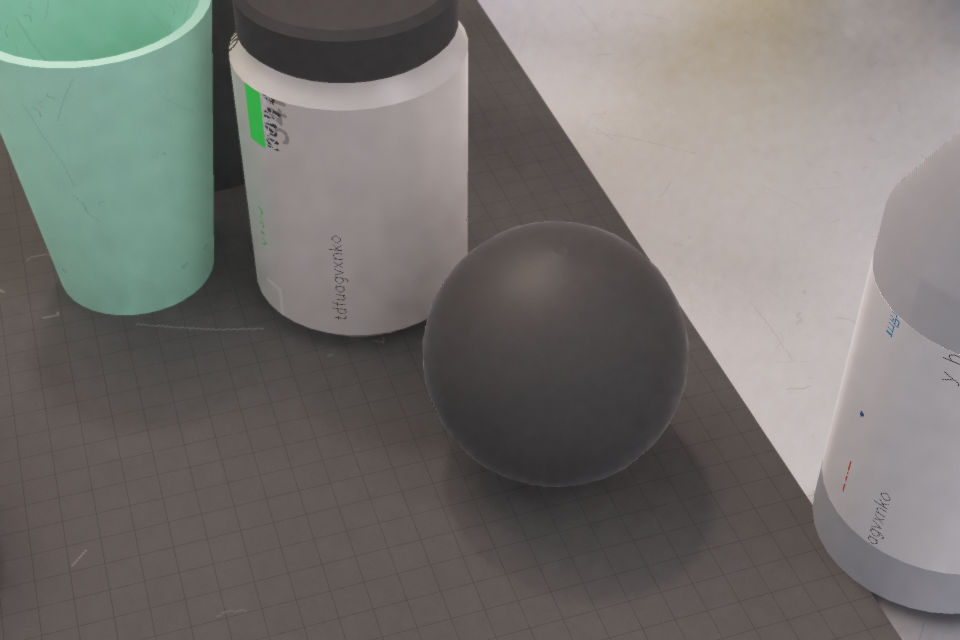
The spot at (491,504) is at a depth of 37 centimetres.
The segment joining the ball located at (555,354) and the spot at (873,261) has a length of 7 centimetres.
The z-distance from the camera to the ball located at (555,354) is 33 centimetres.
